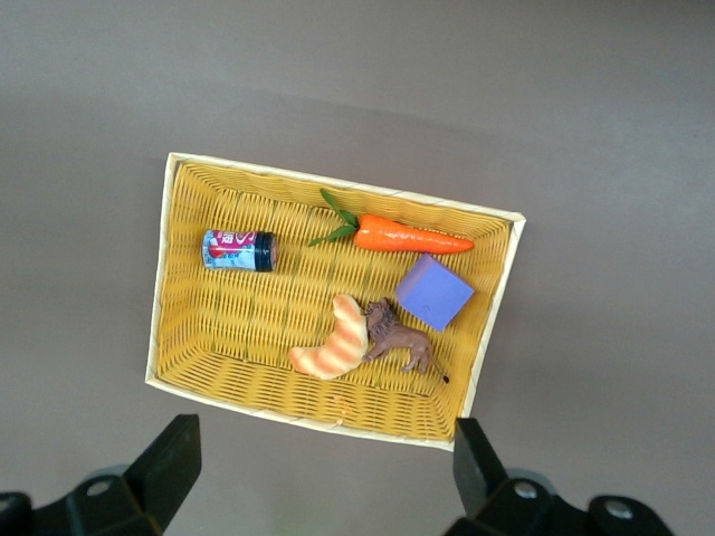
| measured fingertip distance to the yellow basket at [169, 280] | 40 cm |
